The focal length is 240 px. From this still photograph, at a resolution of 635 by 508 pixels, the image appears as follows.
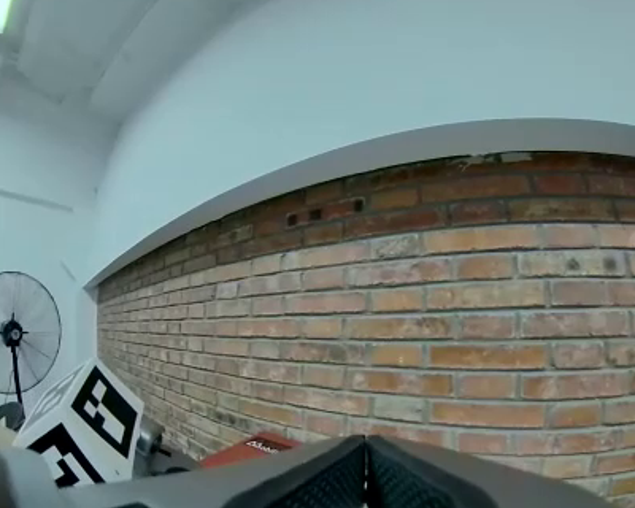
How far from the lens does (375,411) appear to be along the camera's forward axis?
42.1 centimetres

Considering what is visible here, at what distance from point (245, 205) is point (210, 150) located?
0.229 meters

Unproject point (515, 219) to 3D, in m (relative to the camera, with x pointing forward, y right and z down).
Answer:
(0.375, 0.371, -0.087)

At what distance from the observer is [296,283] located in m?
0.614

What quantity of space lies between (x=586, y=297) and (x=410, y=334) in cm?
35.5

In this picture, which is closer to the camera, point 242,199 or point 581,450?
point 581,450

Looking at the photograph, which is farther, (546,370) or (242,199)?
(242,199)

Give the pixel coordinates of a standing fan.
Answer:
[11,334]

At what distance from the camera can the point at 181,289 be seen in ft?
3.044

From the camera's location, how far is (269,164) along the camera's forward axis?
56.6 centimetres

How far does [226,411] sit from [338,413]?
423 millimetres

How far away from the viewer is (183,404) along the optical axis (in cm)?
80.7

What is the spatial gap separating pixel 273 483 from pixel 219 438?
875mm

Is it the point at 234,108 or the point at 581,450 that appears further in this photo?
the point at 234,108

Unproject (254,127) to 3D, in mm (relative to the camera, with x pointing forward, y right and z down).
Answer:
(645, -172, -337)

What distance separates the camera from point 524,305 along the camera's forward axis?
326mm

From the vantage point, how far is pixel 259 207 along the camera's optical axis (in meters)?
0.763

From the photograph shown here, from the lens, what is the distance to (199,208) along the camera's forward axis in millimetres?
719
